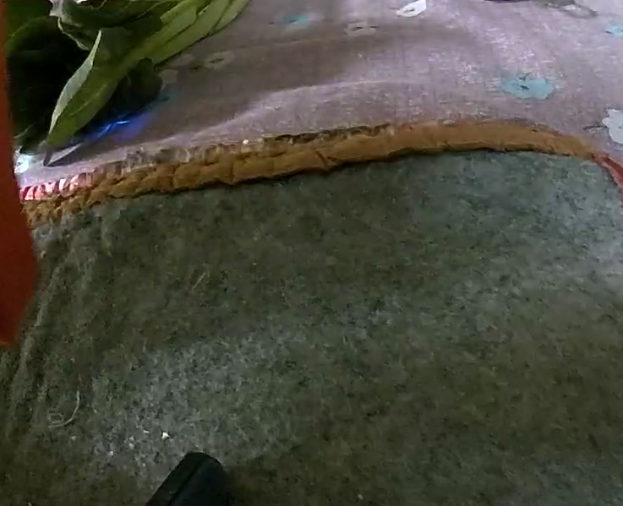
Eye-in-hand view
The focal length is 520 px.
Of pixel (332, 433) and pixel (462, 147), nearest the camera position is pixel (332, 433).
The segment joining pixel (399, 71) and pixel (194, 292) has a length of 17.1 centimetres.
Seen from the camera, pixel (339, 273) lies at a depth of 18.6 centimetres.
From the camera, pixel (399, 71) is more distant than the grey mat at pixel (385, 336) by 11.5 centimetres.
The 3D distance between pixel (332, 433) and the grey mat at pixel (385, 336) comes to 3.7 centimetres.
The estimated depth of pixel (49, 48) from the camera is 26.4 centimetres.
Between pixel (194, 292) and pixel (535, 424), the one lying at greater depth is pixel (194, 292).
